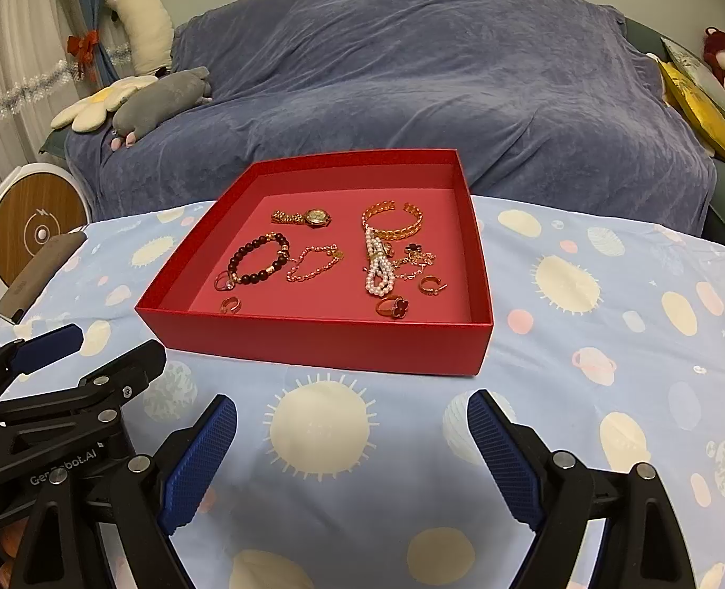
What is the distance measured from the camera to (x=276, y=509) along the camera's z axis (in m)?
0.14

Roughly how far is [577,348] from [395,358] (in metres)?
0.14

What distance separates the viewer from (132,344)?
0.777 ft

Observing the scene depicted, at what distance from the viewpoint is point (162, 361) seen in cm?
13.7

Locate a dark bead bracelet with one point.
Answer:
[258, 265]

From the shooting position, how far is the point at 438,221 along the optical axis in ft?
1.00

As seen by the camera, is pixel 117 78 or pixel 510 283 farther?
pixel 117 78

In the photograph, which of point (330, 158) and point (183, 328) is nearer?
point (183, 328)

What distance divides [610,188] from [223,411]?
0.89 metres

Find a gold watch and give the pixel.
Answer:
(303, 218)

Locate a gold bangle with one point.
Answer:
(393, 221)

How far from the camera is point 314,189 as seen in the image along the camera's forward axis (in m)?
0.37

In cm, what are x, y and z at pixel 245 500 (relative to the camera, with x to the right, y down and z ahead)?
(-6.5, 11.6, 14.8)

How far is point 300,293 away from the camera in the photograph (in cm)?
26.0

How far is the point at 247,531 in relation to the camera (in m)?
0.14

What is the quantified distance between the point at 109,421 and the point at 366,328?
126 millimetres

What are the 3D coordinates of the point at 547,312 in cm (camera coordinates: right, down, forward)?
(14.1, 1.3, 22.0)

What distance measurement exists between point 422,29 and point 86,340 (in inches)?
47.39

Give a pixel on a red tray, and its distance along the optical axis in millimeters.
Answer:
[318,342], 185 millimeters

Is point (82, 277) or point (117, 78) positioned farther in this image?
point (117, 78)

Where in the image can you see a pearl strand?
(378, 273)

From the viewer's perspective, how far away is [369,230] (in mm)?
272
